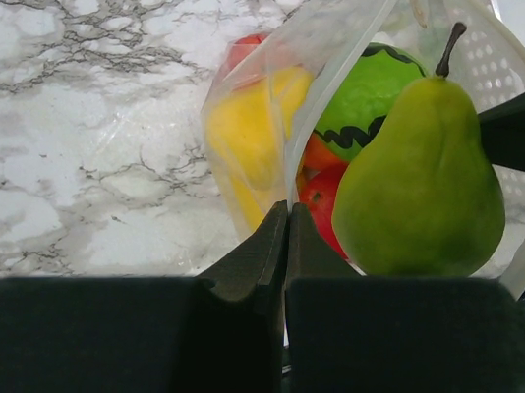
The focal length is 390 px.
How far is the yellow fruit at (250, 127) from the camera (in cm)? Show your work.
Physical span ≈ 7.1 cm
Edges: (237, 176), (265, 77)
Apparent span = √((265 - 237)² + (176 - 77)²) = 103 px
Depth = focal length × physical span / apparent span = 390 × 7.1 / 103 = 26.9 cm
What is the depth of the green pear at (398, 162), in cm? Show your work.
Physical span ≈ 5.4 cm
Edges: (344, 174), (481, 145)
Apparent span = √((481 - 344)² + (174 - 145)²) = 140 px
Depth = focal length × physical span / apparent span = 390 × 5.4 / 140 = 15.0 cm
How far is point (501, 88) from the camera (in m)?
0.317
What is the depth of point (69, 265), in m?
0.349
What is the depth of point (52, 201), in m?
0.343
